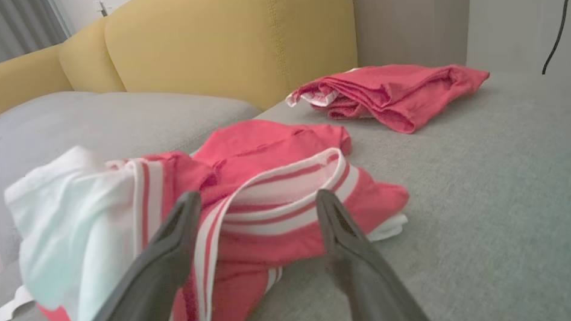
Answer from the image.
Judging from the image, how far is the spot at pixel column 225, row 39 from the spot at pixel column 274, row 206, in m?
Approximately 0.655 m.
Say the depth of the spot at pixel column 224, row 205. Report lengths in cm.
I'd say 12.6 cm.
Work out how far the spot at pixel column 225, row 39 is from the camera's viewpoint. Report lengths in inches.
Around 27.7 in.
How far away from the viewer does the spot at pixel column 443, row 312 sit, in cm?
Its depth is about 14.3 cm.
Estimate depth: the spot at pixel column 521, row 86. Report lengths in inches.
The camera is 14.2 in from the spot at pixel column 521, row 86.
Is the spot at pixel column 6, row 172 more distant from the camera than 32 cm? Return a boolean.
true
